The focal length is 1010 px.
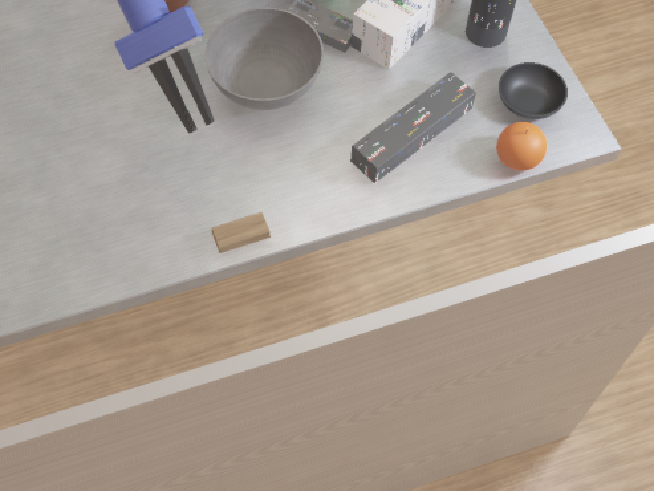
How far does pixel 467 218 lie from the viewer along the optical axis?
2.147m

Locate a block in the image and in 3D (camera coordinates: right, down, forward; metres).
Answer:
[240,232], at (-0.111, -0.016, 1.296)

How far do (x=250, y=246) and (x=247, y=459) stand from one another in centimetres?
30.0

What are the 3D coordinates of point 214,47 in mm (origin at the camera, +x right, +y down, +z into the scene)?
(-158, -278, 1400)

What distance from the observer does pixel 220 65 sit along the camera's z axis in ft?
4.644

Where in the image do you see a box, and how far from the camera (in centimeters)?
(411, 126), 135.8 centimeters

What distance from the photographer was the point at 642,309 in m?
1.410

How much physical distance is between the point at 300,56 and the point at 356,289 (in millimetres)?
727

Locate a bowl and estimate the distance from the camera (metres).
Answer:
(532,90), 1.436 metres

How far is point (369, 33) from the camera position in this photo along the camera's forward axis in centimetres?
141.9

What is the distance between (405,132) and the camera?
1354 millimetres

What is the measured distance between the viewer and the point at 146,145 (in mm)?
1378

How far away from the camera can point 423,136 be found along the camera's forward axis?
1364mm

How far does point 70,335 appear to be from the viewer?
198.7cm

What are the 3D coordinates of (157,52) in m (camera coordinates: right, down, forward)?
(-0.203, -0.231, 1.190)
